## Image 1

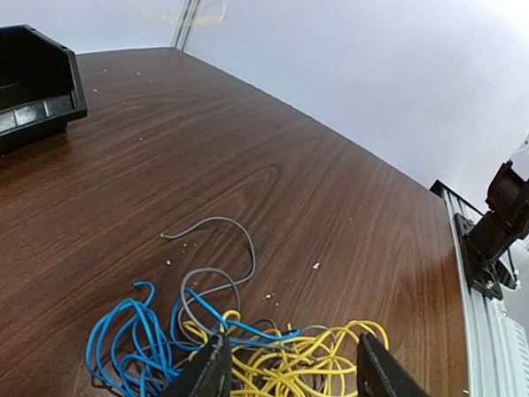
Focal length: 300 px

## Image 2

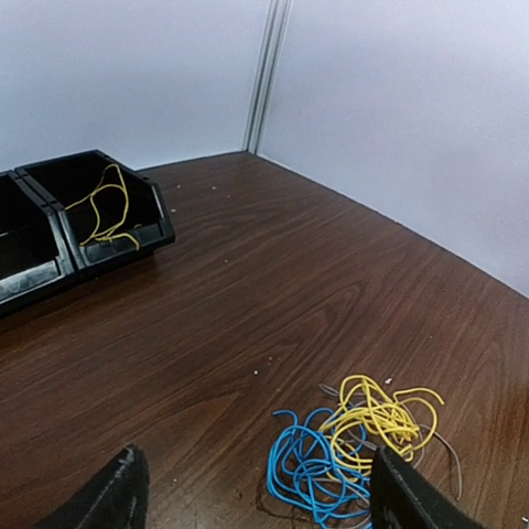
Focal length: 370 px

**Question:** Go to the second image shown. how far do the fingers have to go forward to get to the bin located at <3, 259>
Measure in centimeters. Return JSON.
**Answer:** {"answer_cm": 25.9}

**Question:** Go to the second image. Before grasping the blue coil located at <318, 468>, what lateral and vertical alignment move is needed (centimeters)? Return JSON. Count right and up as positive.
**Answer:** {"right_cm": 4.2, "up_cm": -13.1}

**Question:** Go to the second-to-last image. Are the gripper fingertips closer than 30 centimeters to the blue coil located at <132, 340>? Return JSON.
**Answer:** {"answer": true}

